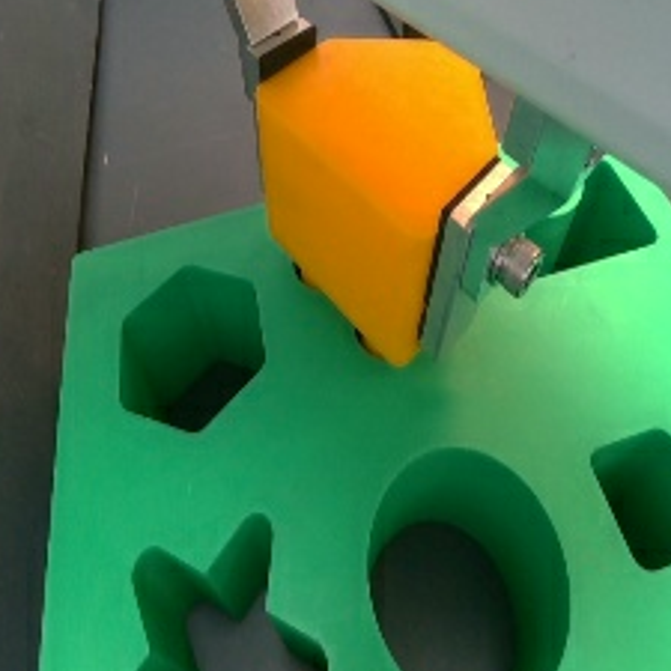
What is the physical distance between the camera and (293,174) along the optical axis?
13.1 centimetres

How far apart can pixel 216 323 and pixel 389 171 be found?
0.10 metres

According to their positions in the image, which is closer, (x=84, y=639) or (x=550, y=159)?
(x=550, y=159)

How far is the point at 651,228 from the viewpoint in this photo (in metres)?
0.18

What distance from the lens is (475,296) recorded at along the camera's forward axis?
4.48 inches

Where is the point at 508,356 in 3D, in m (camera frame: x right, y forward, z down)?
(0.057, 0.153, 0.005)

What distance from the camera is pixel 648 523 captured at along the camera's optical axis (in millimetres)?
154

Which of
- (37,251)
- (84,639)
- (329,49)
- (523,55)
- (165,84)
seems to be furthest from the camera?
(165,84)

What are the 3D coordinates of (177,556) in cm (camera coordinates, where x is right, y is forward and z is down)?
(-4.4, 12.8, 4.6)

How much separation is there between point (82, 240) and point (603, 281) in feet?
0.81

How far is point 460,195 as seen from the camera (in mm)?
113

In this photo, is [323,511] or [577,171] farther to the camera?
[323,511]

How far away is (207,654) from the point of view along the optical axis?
0.529 ft

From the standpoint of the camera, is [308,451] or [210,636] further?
[210,636]

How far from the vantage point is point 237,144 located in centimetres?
28.1

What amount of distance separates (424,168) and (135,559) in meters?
0.11

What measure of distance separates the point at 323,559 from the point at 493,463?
55 mm

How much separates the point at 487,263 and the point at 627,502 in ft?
0.33

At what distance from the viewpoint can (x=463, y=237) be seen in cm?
10.3

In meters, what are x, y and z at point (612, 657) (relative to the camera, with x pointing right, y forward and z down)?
(0.068, 0.115, 0.060)

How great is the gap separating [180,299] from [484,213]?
0.12 meters

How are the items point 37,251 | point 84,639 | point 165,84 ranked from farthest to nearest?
point 165,84
point 37,251
point 84,639

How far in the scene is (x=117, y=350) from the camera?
6.23 inches
